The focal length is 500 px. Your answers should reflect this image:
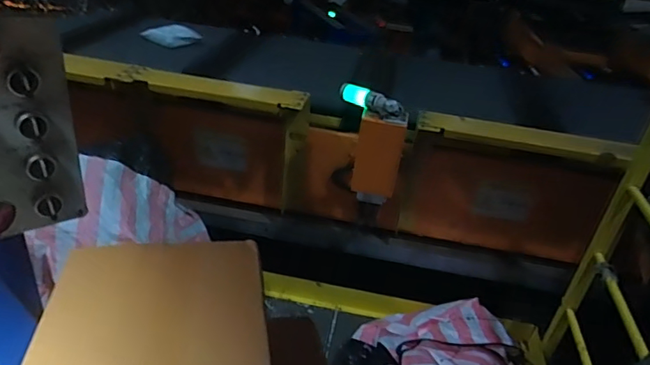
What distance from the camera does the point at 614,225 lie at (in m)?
1.52

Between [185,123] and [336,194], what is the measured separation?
0.60m

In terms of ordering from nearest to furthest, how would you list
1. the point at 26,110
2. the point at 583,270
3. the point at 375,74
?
the point at 26,110
the point at 583,270
the point at 375,74

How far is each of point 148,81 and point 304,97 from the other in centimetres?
50.4

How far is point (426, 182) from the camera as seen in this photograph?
1763 millimetres

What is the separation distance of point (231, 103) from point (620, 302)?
1284 mm

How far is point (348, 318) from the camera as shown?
1.94 metres

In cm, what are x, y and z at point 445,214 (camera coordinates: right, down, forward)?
(45.2, 11.8, 186.5)

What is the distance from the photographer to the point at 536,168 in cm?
168.1

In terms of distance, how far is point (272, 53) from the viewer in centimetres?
193.1

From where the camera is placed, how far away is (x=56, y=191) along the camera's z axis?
1.752 feet

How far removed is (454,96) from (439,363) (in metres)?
0.86

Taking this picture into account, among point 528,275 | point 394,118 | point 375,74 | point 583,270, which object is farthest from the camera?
point 375,74

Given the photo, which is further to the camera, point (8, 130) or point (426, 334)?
point (426, 334)

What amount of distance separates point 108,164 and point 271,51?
0.80m

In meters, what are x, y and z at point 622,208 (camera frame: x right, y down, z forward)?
(0.890, 0.079, 1.491)

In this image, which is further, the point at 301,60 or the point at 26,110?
the point at 301,60

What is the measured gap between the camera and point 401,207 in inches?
71.75

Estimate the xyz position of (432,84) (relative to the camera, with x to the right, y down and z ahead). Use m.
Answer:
(0.379, -0.345, 1.757)

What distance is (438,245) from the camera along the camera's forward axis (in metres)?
1.98

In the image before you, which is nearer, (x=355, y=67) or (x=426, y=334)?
(x=426, y=334)

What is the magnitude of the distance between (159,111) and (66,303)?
1460 millimetres

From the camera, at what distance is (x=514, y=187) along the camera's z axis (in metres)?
1.75
